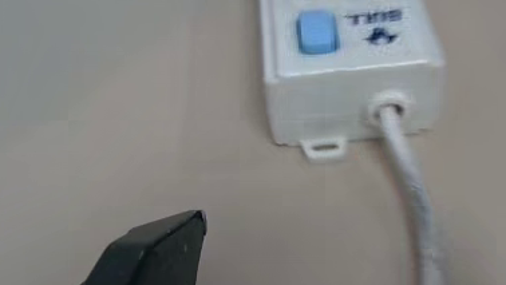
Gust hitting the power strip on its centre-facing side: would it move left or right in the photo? Right
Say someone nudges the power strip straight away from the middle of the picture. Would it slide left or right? Right
